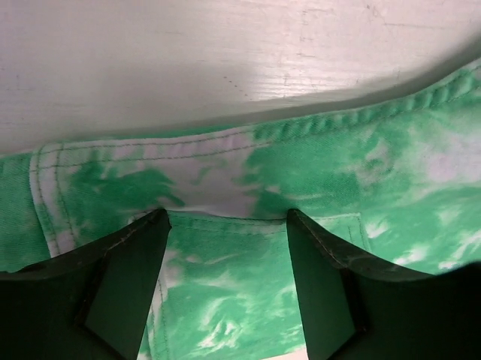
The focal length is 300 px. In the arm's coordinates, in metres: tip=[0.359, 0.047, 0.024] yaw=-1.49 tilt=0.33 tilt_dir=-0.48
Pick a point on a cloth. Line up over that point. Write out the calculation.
Cloth: pixel (386, 172)
Where the gripper would land: (224, 215)
Gap right in the picture ~ 0.082 m
Gap up in the picture ~ 0.019 m
Picture right, in the arm's axes = (cos(yaw), sin(yaw)) = (cos(-1.49), sin(-1.49)) = (0.081, -0.997)
Picture up, in the arm's axes = (-sin(yaw), cos(yaw)) = (0.997, 0.081)
Move = gap right * picture right + gap up * picture up = 0.082 * (0.081, -0.997) + 0.019 * (0.997, 0.081) = (0.026, -0.080) m
Target = tip + move = (0.359, 0.047) + (0.026, -0.080) = (0.385, -0.033) m
Length of the move = sqrt(0.026**2 + (-0.080)**2) = 0.084 m
Already lined up (within 0.02 m)? 0.084 >= 0.02, so no
